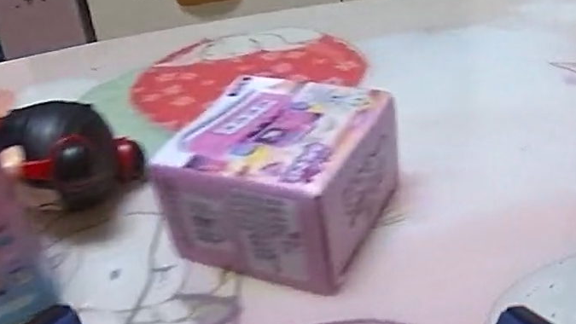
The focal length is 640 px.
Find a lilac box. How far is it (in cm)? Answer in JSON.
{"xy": [276, 183], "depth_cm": 20.7}
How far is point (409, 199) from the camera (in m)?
0.263
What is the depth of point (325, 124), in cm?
23.4
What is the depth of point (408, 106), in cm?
32.7
